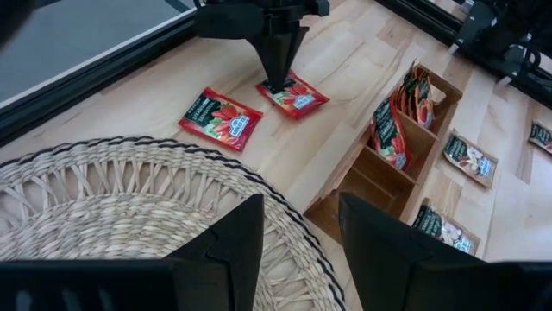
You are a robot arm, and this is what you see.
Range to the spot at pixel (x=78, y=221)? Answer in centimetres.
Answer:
Somewhere near 22.8 cm.
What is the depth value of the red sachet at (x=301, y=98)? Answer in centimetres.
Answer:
Looks like 35.9 cm.
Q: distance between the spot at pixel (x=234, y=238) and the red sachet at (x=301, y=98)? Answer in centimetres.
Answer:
Looks like 30.9 cm.
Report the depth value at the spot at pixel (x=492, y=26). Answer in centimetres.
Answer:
It's about 48.7 cm away.
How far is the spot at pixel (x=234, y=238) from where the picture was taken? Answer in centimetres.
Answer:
That's 6.8 cm.
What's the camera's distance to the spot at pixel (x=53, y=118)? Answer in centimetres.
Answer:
Maybe 27.2 cm.
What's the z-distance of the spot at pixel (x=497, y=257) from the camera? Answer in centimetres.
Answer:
The camera is 31.4 cm from the spot at pixel (x=497, y=257).
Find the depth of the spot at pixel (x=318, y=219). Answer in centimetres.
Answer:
About 27.6 cm from the camera.
